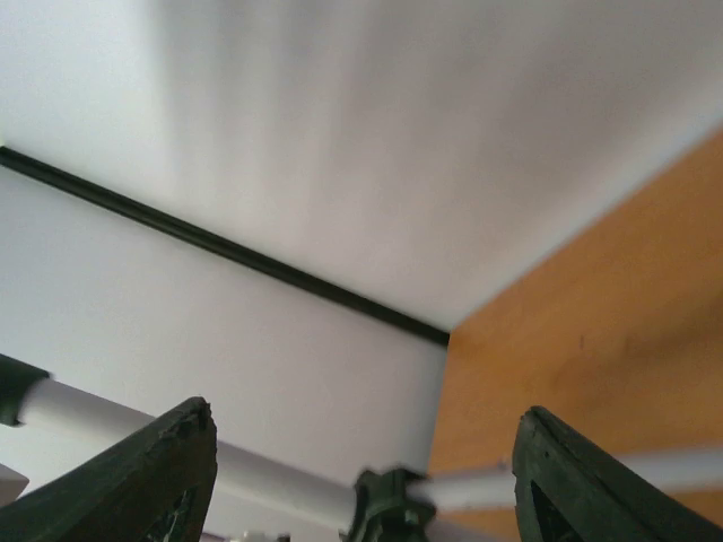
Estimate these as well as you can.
Estimate the true distance between the spot at (51, 363) and the spot at (247, 267). In m, please. Answer in JSON. -> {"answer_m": 0.364}
Which is nearer to us in this shot, the spot at (247, 267) or the spot at (368, 230)? Answer in JSON. -> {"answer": "spot at (368, 230)"}
Quick one: depth of the spot at (86, 85)? In m, please. Answer in JSON. -> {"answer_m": 0.640}
